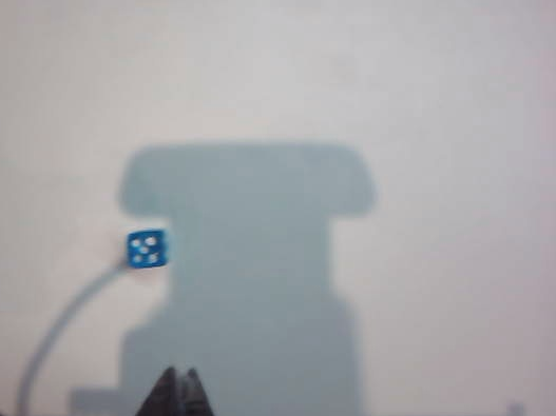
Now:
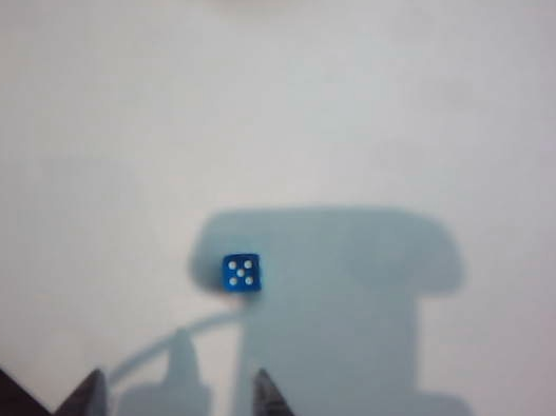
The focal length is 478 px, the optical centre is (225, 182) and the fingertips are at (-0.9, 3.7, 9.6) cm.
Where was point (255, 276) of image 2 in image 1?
[160, 252]
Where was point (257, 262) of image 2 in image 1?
[162, 238]
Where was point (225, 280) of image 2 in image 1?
[129, 258]
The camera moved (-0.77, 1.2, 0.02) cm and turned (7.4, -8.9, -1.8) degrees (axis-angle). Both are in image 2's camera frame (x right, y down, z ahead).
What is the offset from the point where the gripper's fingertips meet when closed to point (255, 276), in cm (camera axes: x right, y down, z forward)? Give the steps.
Match in image 1: (160, 252)
Lens distortion: small
Without the rotation = (160, 252) rotated by (-7.4, 8.9, 1.8) degrees = (231, 315)
Parallax in y = 315 − 276 = 39 px
Pixels from centre = 315 − 182 = 133 px
Depth = (focal length × move down − pixels from centre × move ahead) ÷ parallax = (478 × 1.2 − 133 × 0.02) ÷ 39 = (573.6 − 2.66) ÷ 39 = 570.94 ÷ 39 = 14.6 cm
Right of the camera = (x − centre x) × depth ÷ focal length = (255 − 225) × 14.6 ÷ 478 = 0.9 cm
Down from the camera = (y − centre y) × depth ÷ focal length = (276 − 182) × 14.6 ÷ 478 = 2.9 cm
From the fingertips = (right, down, depth) − fingertips = (0.9, 2.9, 14.6) − (-0.9, 3.7, 9.6) = (1.8, -0.8, 5.0) cm
Is that point where the fingertips would close? no
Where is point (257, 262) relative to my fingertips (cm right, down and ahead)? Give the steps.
Match in image 1: (162, 238)
Lens distortion: small
Without the rotation = (162, 238) rotated by (-7.4, 8.9, 1.8) degrees = (233, 300)
Parallax in y = 300 − 262 = 38 px
Pixels from centre = 300 − 182 = 118 px
Depth = (focal length × move down − pixels from centre × move ahead) ÷ parallax = (478 × 1.2 − 118 × 0.02) ÷ 38 = (573.6 − 2.36) ÷ 38 = 571.24 ÷ 38 = 15.0 cm
Right of the camera = (x − centre x) × depth ÷ focal length = (257 − 225) × 15.0 ÷ 478 = 1.0 cm
Down from the camera = (y − centre y) × depth ÷ focal length = (262 − 182) × 15.0 ÷ 478 = 2.5 cm
From the fingertips = (right, down, depth) − fingertips = (1.0, 2.5, 15.0) − (-0.9, 3.7, 9.6) = (1.9, -1.2, 5.4) cm
Is that point where the fingertips would close? no
